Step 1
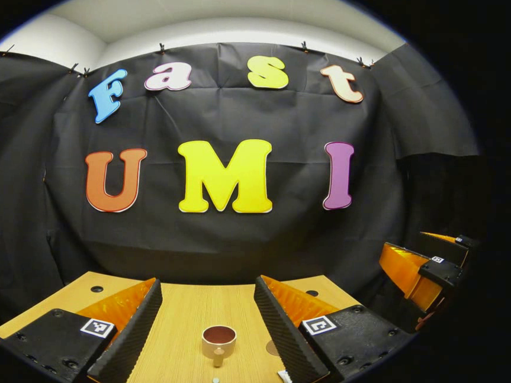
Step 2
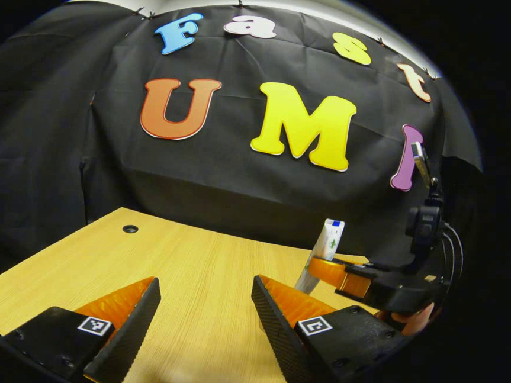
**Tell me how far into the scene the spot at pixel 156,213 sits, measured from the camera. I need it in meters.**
Roughly 0.626 m from the viewpoint.

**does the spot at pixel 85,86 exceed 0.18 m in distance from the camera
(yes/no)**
Yes.

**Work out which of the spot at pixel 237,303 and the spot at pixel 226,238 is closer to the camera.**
Closer: the spot at pixel 237,303

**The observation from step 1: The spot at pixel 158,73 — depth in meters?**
Close to 0.594 m.

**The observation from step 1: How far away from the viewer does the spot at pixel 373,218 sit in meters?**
Its depth is about 0.661 m.

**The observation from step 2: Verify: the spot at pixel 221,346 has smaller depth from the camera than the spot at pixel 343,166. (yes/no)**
Yes.

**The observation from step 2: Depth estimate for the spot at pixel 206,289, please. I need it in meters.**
That's 0.359 m.

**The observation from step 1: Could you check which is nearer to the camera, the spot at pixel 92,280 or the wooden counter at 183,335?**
The wooden counter at 183,335, I think.

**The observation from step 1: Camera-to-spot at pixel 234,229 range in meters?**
About 0.646 m from the camera.

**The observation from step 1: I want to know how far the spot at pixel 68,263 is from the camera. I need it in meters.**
0.462 m from the camera.

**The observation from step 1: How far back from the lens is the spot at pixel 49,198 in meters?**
Roughly 0.431 m from the viewpoint.

